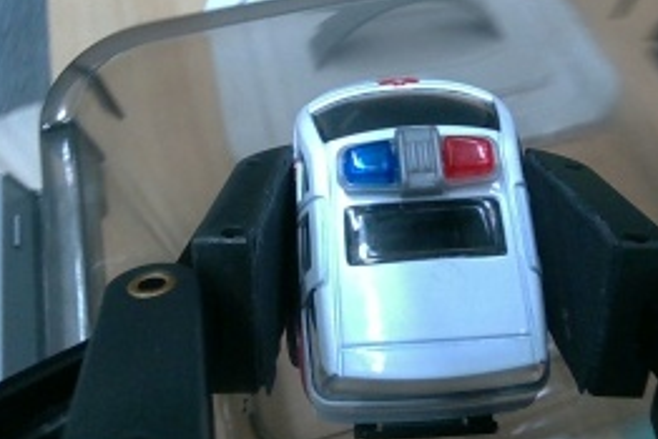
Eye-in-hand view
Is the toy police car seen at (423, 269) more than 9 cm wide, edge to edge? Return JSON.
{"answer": false}
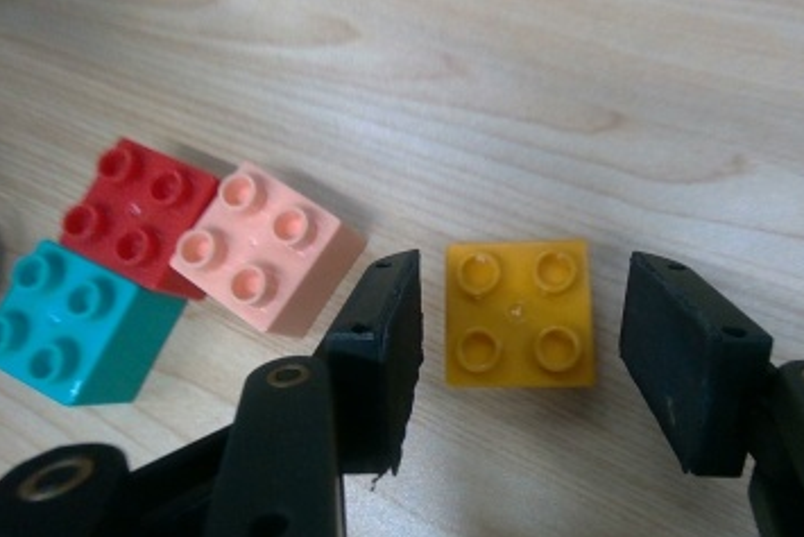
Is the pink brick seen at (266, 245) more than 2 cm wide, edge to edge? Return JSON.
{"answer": true}
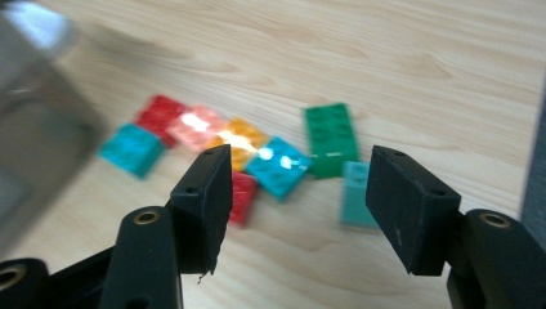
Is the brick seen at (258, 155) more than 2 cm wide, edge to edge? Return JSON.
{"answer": true}
